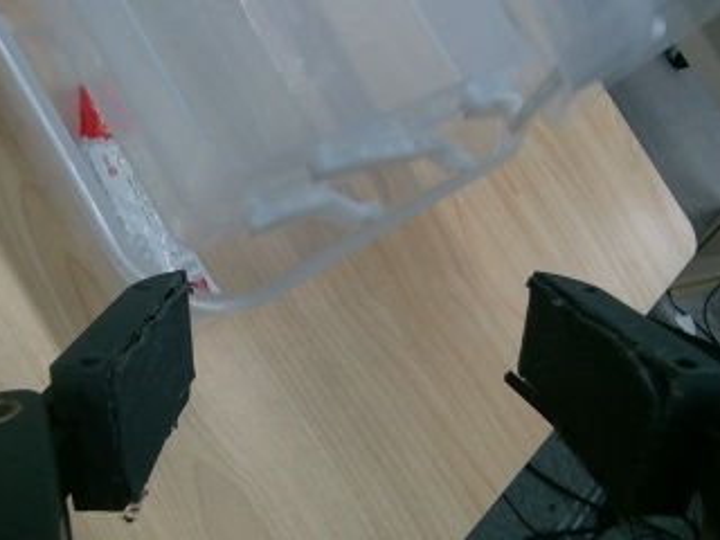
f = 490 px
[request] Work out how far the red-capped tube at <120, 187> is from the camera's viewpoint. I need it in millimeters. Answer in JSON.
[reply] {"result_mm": 204}
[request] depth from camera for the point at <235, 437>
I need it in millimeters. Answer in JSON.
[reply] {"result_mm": 224}
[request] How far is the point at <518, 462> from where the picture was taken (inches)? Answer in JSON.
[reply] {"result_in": 12.1}
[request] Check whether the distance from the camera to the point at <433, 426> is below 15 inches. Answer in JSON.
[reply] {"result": true}
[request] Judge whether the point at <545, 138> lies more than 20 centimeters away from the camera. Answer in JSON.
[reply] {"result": true}
